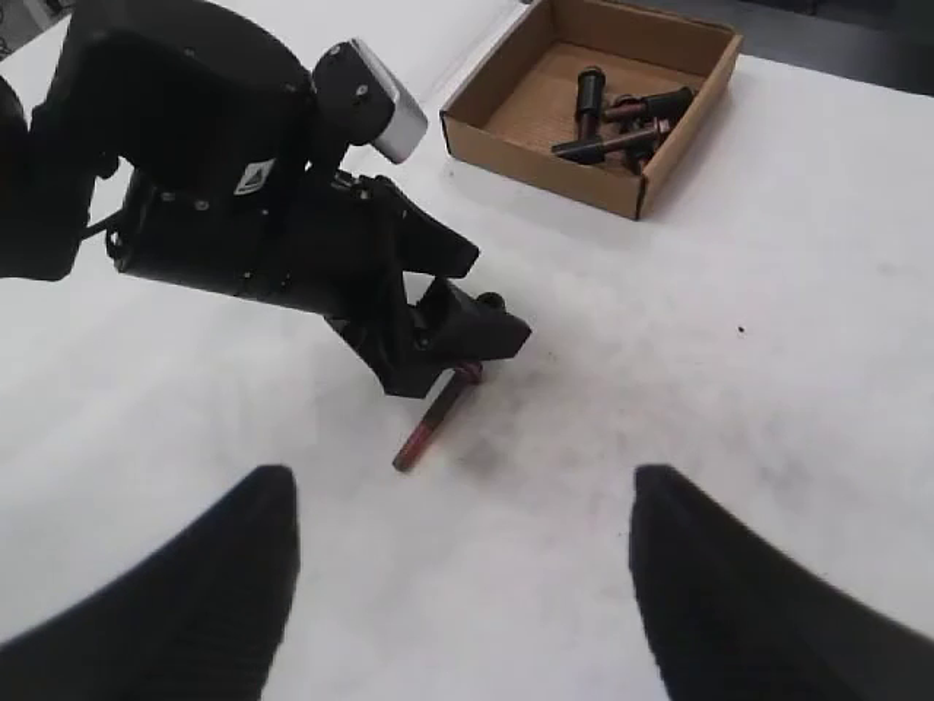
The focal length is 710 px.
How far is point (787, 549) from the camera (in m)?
0.335
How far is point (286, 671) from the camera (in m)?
0.333
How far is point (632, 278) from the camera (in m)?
0.436
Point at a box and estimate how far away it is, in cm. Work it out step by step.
Pixel: (504, 120)
Endpoints: (487, 57), (697, 129)
Span in pixels = sqrt((697 - 487)^2 + (129 - 57)^2) = 222 px
Actual span ≈ 15.6 cm
Depth = focal length * actual span / span in pixels = 710 * 15.6 / 222 = 49.9 cm
